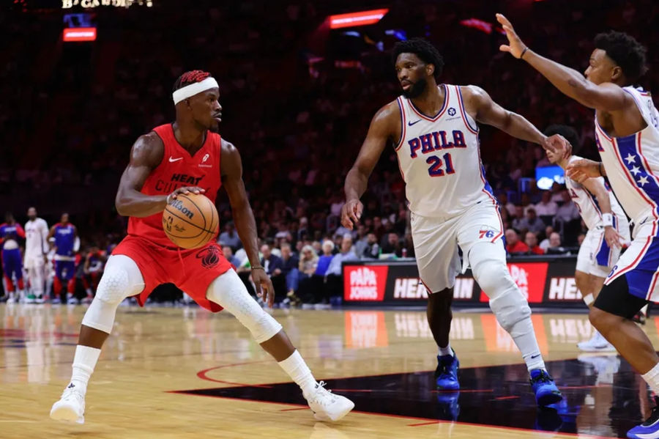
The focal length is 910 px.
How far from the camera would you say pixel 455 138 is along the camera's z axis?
259 inches

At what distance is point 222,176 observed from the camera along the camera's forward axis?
6.01 m

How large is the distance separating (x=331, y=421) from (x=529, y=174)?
1731 centimetres

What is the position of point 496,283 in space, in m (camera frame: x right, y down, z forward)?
(1.12, 0.43, 6.12)

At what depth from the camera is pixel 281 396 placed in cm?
657

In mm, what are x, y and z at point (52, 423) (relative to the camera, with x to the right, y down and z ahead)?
(-1644, 1212, 5414)

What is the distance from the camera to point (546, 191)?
19562 mm

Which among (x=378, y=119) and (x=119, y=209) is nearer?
(x=119, y=209)

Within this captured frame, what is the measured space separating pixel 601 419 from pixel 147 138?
3234 millimetres

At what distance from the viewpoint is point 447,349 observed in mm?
7098

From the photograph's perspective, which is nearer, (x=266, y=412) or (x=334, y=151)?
(x=266, y=412)

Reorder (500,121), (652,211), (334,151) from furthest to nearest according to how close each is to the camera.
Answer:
(334,151) → (500,121) → (652,211)

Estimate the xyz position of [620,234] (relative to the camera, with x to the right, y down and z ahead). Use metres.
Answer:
(3.03, 0.15, 9.51)

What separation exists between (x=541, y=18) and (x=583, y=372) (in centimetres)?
1953

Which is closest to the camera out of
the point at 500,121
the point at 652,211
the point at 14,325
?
the point at 652,211

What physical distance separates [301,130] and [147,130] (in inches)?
228

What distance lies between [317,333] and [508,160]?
12052 millimetres

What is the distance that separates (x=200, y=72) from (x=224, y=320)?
387 inches

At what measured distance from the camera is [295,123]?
30.6 meters

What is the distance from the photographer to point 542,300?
16578 millimetres

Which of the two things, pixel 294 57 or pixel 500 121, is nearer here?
pixel 500 121

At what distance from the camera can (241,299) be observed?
5.59 meters

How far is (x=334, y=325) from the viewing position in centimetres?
1409
